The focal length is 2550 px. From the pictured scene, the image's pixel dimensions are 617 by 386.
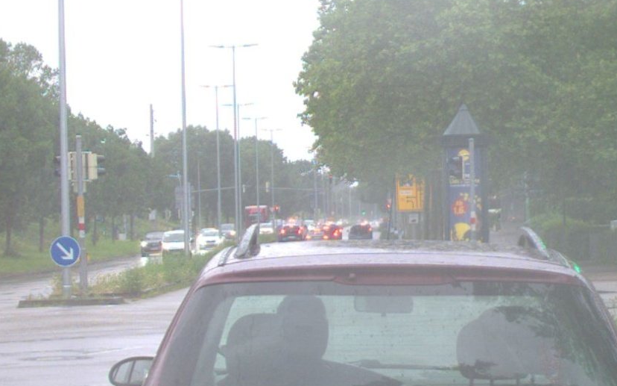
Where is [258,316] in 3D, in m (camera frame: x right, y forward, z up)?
(-0.13, 6.43, -0.31)

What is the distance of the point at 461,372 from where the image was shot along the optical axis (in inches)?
254

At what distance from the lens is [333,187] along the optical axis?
6.51 meters

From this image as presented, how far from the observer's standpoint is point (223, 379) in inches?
256

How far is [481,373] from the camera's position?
21.3ft

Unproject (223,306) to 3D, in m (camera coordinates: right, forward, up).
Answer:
(-0.22, 6.52, -0.29)

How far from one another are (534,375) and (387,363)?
38 centimetres

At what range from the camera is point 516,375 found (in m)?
6.50

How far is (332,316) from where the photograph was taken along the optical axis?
254 inches

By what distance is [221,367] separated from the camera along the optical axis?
6.52 metres

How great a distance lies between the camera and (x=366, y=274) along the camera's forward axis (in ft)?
21.4

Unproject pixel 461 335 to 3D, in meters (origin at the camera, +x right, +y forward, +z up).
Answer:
(0.39, 6.47, -0.36)

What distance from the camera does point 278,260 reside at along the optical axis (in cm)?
651
